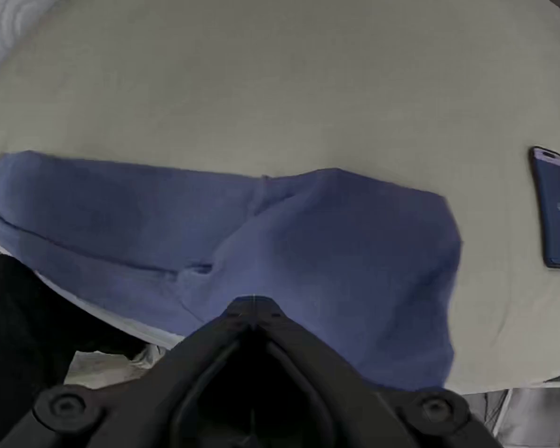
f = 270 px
The camera's distance to the surface at (85,36) comes out to 40.0 centimetres.
Looking through the camera, the surface at (50,210) is about 26.0 centimetres away.
In this image, the depth of the surface at (205,148) is roughly 27.0 centimetres.
The distance between the lens and the surface at (237,99) is 28.6 centimetres.
